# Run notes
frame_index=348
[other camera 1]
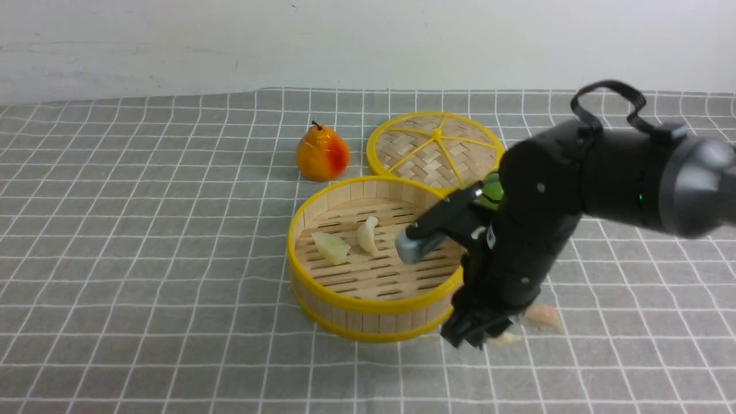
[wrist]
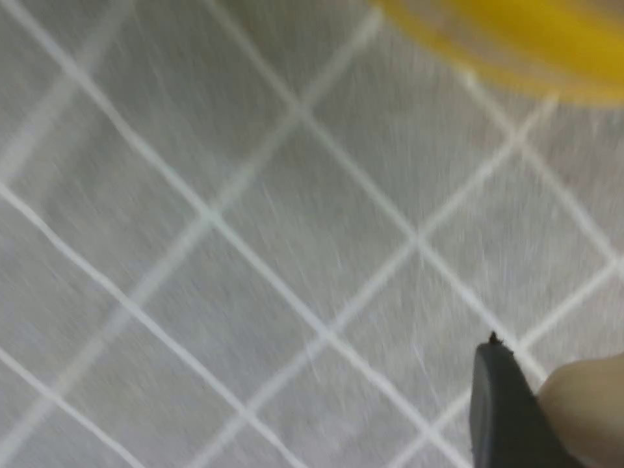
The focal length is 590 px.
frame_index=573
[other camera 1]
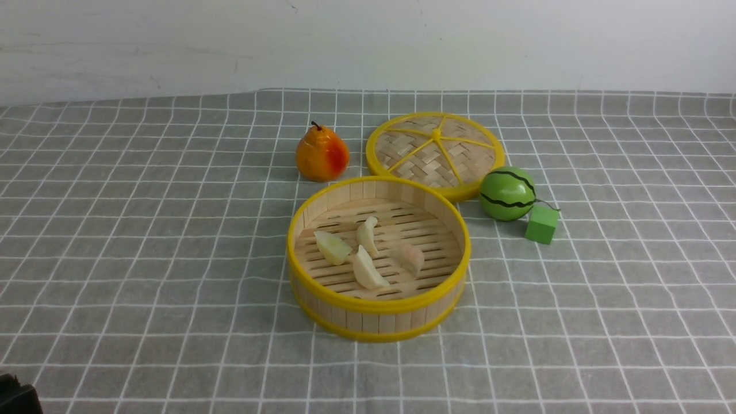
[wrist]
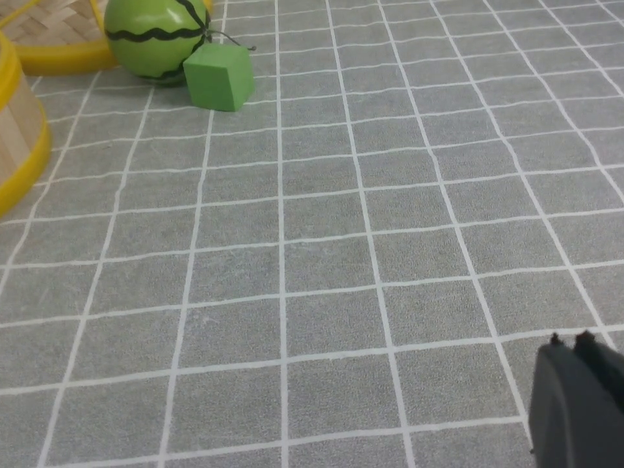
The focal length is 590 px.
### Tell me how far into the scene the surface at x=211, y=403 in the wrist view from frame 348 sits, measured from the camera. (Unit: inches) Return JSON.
{"result_in": 7.7}

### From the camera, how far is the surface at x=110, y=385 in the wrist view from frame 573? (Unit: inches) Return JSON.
{"result_in": 10.4}

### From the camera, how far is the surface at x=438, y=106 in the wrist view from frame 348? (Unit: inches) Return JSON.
{"result_in": 6.6}

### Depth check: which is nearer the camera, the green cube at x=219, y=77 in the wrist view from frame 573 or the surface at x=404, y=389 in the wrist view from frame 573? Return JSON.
{"result": "surface at x=404, y=389 in the wrist view from frame 573"}

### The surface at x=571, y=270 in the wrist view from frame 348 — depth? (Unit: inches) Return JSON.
{"result_in": 7.1}

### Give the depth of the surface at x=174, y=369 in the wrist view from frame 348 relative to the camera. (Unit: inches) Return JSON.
{"result_in": 7.6}

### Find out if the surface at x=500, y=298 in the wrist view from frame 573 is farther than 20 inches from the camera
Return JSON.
{"result": false}

